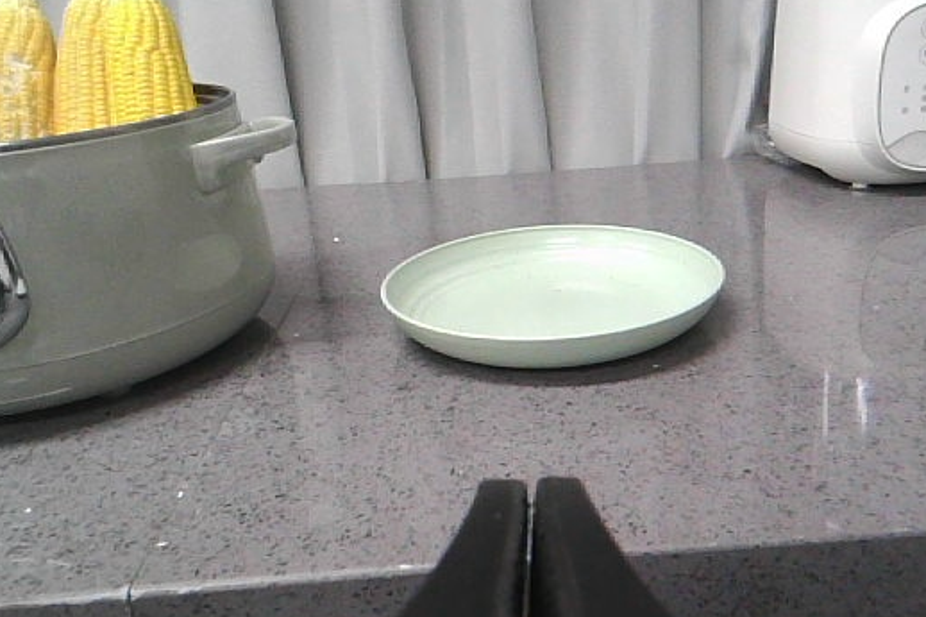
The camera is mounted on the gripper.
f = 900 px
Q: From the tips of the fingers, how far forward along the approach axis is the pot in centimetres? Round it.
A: 30 centimeters
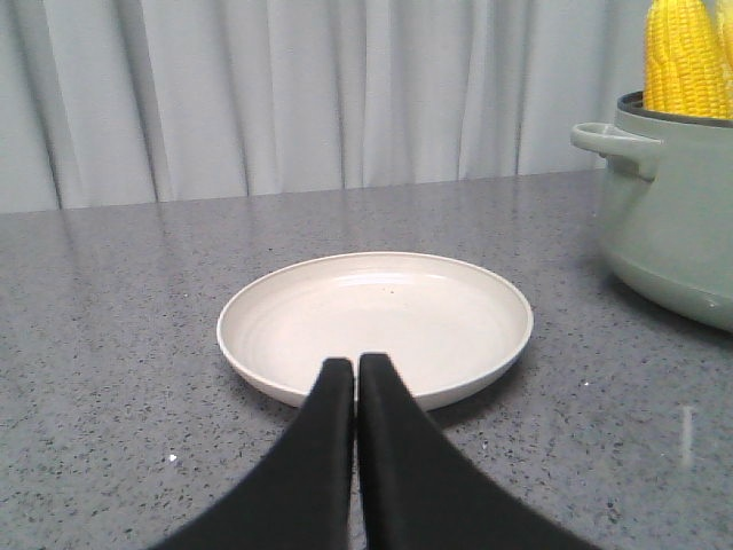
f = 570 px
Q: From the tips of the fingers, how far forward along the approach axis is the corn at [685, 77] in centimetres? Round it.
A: 29 centimeters
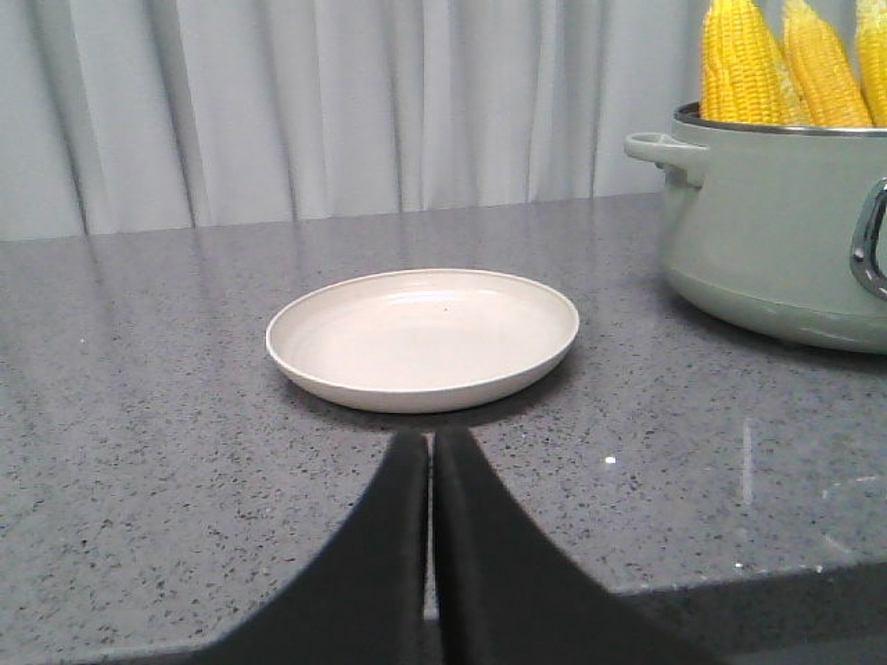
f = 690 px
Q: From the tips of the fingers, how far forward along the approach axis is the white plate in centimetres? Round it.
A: 32 centimeters
